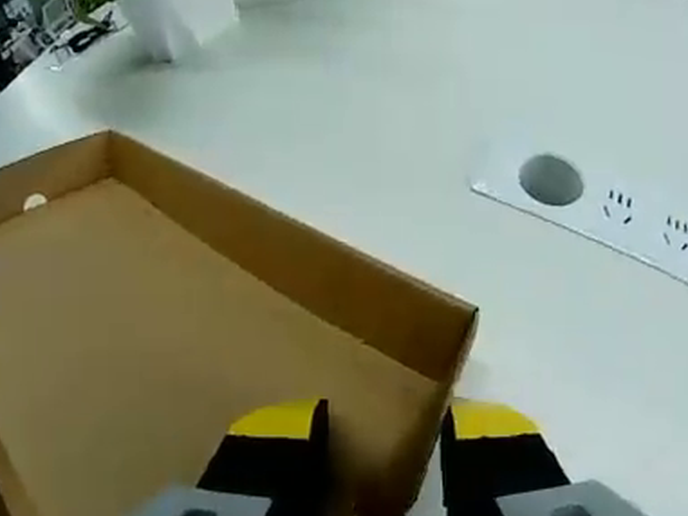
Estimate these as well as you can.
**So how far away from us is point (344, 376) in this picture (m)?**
0.152 meters.

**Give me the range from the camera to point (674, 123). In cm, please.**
19.9 centimeters.

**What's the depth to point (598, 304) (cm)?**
15.7 centimeters.

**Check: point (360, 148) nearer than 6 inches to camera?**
No.

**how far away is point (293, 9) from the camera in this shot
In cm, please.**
40.9 centimeters.

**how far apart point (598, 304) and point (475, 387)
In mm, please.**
75 millimeters.

